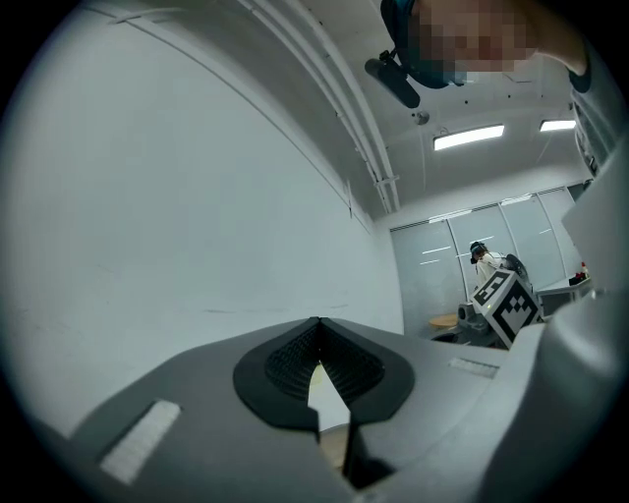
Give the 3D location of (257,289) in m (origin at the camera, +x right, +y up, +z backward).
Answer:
(-0.208, -0.141, -0.499)

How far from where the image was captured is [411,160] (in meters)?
2.34

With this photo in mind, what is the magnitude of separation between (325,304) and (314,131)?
1715mm

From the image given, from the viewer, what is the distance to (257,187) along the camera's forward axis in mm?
590

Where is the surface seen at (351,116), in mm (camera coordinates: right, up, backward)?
(332, 1243, -1082)

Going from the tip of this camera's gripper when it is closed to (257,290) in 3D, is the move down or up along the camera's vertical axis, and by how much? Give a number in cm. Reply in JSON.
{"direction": "down", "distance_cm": 9.2}

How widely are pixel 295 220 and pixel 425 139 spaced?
9.062ft

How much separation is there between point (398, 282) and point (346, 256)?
1.58 metres

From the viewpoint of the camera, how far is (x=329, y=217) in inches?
44.41

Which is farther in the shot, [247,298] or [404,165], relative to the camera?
[404,165]

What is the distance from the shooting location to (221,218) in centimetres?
43.7

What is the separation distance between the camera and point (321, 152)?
1403 millimetres

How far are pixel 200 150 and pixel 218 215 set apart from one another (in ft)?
0.83

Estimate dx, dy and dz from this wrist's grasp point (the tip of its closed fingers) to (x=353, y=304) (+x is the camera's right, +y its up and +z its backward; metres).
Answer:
(0.304, -0.396, -1.058)

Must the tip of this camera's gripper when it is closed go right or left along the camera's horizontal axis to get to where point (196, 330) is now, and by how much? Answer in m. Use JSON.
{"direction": "left", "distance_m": 0.327}

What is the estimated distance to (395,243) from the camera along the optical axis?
8.057ft

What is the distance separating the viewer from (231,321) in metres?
0.40

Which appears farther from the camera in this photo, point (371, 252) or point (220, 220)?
point (371, 252)

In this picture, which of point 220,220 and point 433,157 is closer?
point 220,220

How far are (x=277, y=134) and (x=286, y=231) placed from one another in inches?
25.47

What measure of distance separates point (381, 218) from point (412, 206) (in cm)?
61.5

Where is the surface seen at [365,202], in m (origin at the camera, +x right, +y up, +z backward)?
(0.876, 0.836, -2.489)

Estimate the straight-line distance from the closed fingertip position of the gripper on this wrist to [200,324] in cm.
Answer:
41.1

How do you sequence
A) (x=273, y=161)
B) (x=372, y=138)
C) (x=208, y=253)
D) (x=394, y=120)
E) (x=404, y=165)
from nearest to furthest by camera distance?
1. (x=208, y=253)
2. (x=273, y=161)
3. (x=372, y=138)
4. (x=394, y=120)
5. (x=404, y=165)

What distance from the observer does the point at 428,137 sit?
1724 mm

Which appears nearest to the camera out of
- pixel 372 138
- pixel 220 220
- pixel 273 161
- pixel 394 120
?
pixel 220 220

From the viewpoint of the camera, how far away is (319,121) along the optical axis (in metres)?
1.55
